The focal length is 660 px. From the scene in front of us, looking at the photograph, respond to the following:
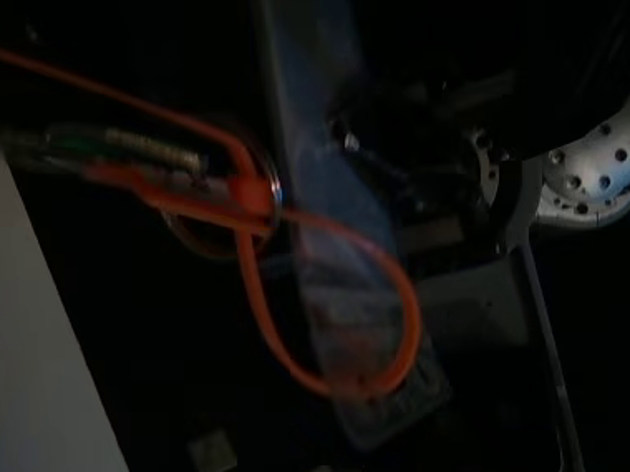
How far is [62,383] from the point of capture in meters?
0.848

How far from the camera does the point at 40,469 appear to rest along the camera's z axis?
31.72 inches

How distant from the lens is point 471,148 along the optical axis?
0.700 feet

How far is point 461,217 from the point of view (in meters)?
0.217

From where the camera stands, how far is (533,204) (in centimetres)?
21.8

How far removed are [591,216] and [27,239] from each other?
813 millimetres

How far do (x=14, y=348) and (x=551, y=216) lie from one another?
30.56 inches

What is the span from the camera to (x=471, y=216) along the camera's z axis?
217 mm

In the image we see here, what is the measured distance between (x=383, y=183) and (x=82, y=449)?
75.4 cm

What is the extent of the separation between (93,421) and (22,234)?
0.278 meters

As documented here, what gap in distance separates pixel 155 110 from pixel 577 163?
21.0 centimetres

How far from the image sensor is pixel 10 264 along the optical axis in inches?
34.76

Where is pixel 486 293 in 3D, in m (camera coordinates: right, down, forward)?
(0.055, 0.019, 0.215)

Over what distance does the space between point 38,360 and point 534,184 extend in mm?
789

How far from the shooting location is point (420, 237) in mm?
217

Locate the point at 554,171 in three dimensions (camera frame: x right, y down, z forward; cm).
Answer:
(9.4, -2.5, 26.1)

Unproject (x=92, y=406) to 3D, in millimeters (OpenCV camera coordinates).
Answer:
(-292, 223, 847)

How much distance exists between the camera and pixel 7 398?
32.49 inches
